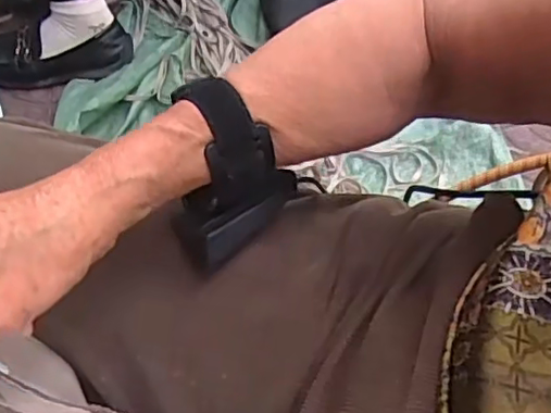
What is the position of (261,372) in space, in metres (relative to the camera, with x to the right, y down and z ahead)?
(-0.009, 0.091, 0.381)

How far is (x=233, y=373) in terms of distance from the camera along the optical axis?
38.2 centimetres

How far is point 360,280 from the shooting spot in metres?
0.377

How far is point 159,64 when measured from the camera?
952 mm

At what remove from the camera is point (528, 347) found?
248mm

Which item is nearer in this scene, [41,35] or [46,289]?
[46,289]

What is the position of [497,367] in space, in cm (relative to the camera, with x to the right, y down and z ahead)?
(7.7, 5.6, 24.7)

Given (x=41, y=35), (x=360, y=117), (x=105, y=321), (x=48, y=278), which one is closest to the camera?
(x=48, y=278)

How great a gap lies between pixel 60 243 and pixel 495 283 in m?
0.174

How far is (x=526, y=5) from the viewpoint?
281 mm

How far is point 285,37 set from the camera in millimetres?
324

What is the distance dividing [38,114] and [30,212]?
2.416 ft

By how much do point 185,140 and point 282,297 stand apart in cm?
11.8

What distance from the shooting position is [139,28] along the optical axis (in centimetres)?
103.4

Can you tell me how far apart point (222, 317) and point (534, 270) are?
18.0 cm

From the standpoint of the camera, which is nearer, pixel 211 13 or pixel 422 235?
pixel 422 235

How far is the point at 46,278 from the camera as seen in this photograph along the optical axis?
278mm

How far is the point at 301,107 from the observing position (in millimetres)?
327

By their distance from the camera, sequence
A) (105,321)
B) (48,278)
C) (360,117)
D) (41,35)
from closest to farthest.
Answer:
(48,278)
(360,117)
(105,321)
(41,35)

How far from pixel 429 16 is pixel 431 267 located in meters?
0.134

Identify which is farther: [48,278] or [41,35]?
[41,35]

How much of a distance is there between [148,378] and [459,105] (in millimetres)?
233

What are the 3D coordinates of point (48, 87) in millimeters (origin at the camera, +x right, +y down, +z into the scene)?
(-351, -183, 978)
